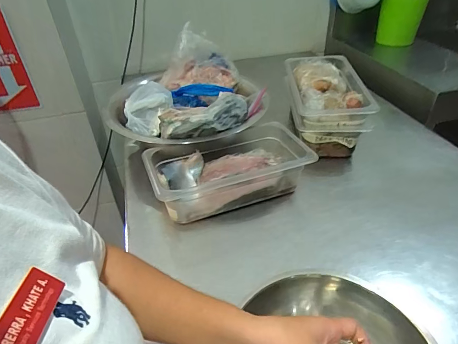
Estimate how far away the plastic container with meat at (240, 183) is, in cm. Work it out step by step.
Edge pixels: (155, 196), (314, 151)
True span ~ 33.8 cm
Span in the image = sqrt((314 - 155)**2 + (196 - 151)**2) = 165 px
Focal length ~ 330 px
Depth = focal length * true span / span in the image = 330 * 33.8 / 165 = 67.6 cm
